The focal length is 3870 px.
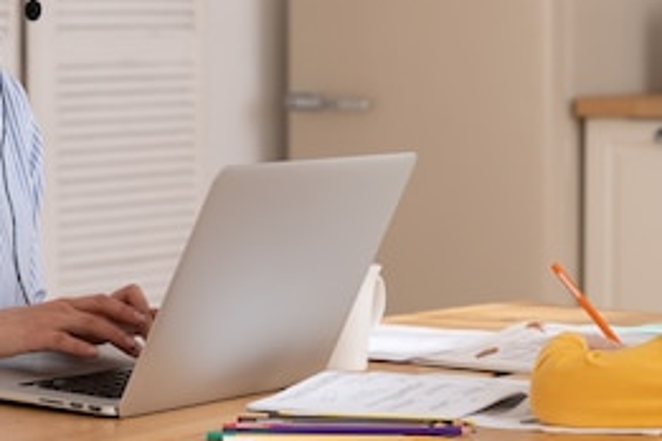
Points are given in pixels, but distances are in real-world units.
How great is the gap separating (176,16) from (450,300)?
797 millimetres

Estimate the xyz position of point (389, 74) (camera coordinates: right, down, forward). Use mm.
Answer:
(117, -294, 7799)

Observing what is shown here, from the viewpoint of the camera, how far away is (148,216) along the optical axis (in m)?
7.55

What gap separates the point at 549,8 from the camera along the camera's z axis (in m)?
7.53

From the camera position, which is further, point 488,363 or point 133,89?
point 133,89

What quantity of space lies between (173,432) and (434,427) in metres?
0.21

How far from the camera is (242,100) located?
8.05m

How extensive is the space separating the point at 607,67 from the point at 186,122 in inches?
34.0

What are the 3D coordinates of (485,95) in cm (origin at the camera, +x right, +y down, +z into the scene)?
(31, -25, 764)

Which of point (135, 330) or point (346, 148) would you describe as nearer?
point (135, 330)

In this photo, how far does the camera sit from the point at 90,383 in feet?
11.2

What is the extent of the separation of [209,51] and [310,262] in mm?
4451

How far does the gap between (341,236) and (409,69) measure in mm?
4279

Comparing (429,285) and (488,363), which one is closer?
(488,363)

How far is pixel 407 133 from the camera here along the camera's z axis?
7769mm

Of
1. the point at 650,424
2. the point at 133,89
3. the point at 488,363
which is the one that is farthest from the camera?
the point at 133,89

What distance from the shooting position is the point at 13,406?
3.32 meters

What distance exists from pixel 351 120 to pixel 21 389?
456 centimetres

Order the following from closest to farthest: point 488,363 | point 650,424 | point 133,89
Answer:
point 650,424 < point 488,363 < point 133,89

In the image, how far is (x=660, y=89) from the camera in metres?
8.17

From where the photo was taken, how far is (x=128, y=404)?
3.23m

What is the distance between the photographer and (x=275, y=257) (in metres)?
3.32

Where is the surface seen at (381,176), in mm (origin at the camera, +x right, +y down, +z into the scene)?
(46, -40, 3532)
